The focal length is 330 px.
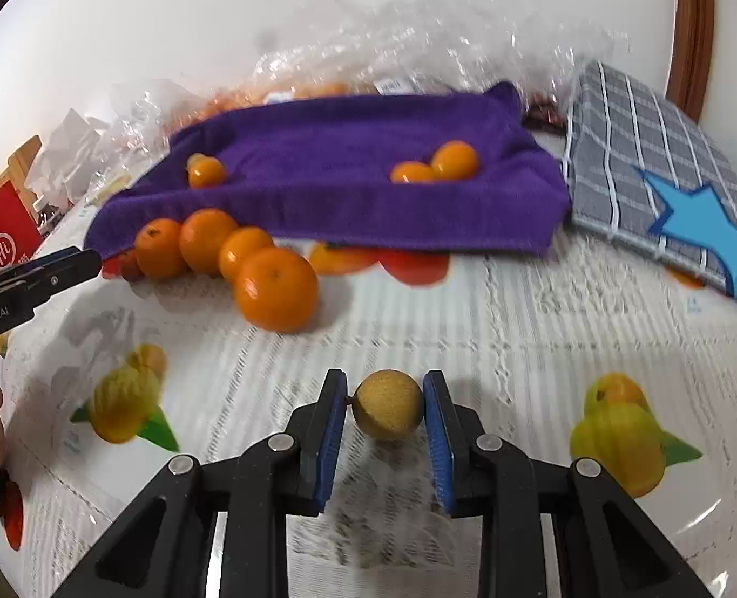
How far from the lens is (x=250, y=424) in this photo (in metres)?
0.13

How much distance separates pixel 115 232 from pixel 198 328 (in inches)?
6.09

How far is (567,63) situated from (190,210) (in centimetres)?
37.2

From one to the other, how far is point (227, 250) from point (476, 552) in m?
0.18

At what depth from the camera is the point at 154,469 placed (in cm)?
11.5

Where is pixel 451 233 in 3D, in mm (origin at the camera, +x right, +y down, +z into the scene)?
(45, -35, 174)

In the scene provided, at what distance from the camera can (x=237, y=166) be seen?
11.49 inches

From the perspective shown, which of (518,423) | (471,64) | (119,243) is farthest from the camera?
(471,64)

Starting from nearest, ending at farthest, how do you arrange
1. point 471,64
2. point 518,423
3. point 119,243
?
1. point 518,423
2. point 119,243
3. point 471,64

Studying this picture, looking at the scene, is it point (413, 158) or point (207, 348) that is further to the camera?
point (413, 158)

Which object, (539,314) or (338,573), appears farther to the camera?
(539,314)

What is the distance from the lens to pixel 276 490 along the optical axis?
64mm

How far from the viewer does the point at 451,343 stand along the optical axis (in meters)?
0.15

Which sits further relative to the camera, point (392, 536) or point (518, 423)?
point (518, 423)

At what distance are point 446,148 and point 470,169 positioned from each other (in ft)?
0.08

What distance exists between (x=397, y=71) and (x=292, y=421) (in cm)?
40.4

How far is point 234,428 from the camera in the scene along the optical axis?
13.0 centimetres

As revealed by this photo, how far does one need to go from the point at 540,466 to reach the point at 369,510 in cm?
6.4

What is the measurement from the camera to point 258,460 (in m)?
0.07

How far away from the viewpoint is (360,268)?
0.18 metres

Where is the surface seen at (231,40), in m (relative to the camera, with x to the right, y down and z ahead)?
(-0.236, -0.427, 0.393)

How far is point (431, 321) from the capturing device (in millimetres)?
159

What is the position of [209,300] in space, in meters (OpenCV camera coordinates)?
(-0.095, 0.001, 0.183)
